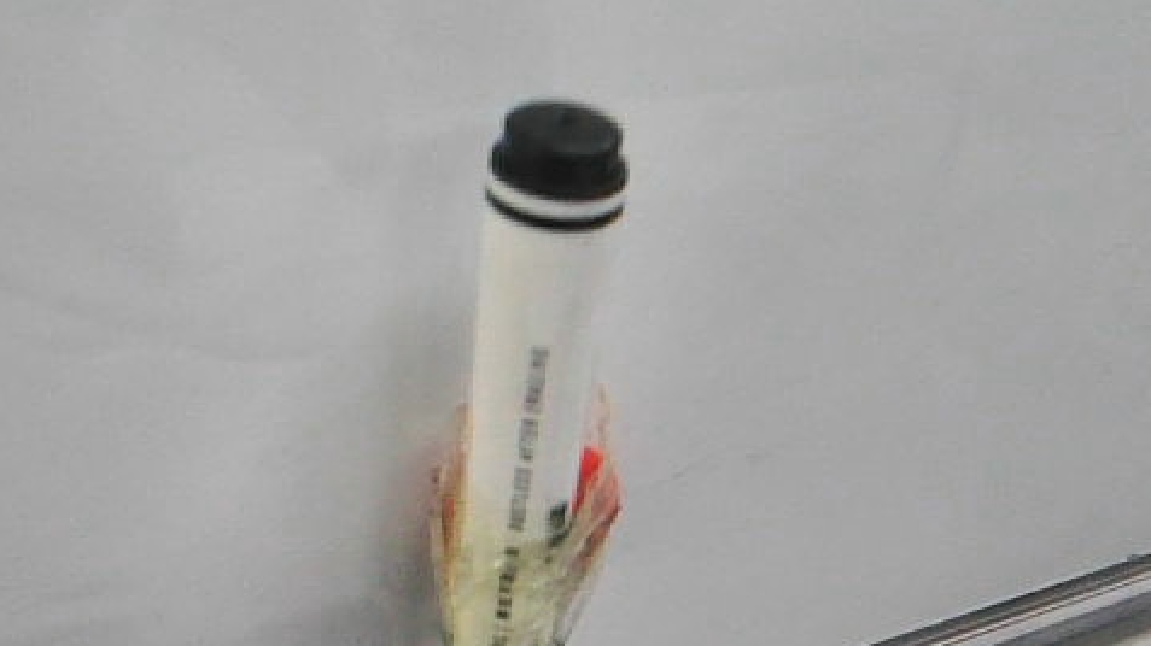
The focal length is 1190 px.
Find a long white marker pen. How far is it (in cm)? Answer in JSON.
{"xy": [556, 162], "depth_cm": 12.7}
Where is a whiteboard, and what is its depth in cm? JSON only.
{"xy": [963, 336], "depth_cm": 20.6}
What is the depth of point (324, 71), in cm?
13.3
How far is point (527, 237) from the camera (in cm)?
13.0
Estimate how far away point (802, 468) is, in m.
0.212
